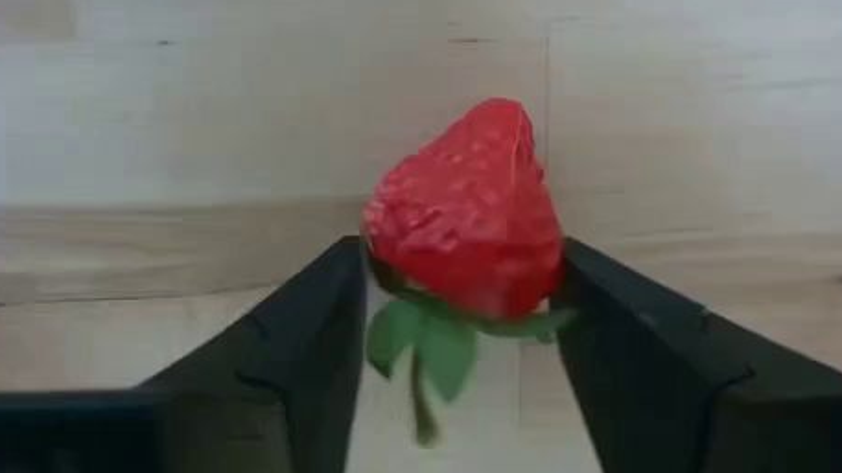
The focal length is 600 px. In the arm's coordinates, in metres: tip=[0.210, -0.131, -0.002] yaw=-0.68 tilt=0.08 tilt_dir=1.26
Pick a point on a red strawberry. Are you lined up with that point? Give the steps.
Red strawberry: at (463, 229)
Where the gripper would land: (473, 261)
Offset right in the picture ~ -0.003 m
Offset up in the picture ~ 0.012 m
Picture right, in the arm's axes = (cos(yaw), sin(yaw)) = (cos(-0.68), sin(-0.68)) = (0.778, -0.629)
Picture up, in the arm's axes = (-sin(yaw), cos(yaw)) = (0.629, 0.778)
Move = offset right * picture right + offset up * picture up = -0.003 * (0.778, -0.629) + 0.012 * (0.629, 0.778) = (0.005, 0.011) m
New position = tip + move = (0.210, -0.131) + (0.005, 0.011) = (0.215, -0.120) m
Length of the move = sqrt(0.005**2 + 0.011**2) = 0.012 m
Lined up (within 0.02 m)? 0.012 < 0.02, so yes
